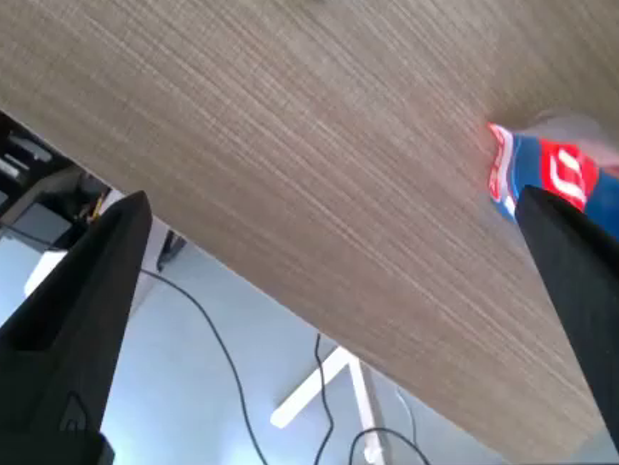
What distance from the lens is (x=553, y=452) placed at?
1.135ft

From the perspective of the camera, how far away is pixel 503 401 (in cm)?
32.1

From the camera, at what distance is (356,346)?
29.0 centimetres

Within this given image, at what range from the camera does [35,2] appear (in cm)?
20.5

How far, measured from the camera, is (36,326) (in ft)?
0.26

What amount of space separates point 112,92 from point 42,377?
0.607 ft

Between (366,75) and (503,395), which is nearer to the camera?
(366,75)

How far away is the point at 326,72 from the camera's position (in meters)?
0.23

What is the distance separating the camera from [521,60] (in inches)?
9.19

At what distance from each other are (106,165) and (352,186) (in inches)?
5.05

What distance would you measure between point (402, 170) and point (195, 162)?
0.11m

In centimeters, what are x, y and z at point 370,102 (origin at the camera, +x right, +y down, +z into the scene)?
(3.1, -6.6, 23.5)

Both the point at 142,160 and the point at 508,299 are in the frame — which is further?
the point at 508,299

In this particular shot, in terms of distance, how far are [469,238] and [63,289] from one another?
0.743 ft

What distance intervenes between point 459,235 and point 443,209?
0.062ft

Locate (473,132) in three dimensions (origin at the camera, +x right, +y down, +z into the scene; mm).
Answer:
(86, -52, 245)

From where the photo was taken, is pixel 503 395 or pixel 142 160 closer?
pixel 142 160

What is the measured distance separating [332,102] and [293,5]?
1.90 inches

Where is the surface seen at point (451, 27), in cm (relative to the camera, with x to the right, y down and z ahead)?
(6.8, -9.9, 22.5)

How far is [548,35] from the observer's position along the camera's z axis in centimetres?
23.0

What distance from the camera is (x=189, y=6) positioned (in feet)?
0.69
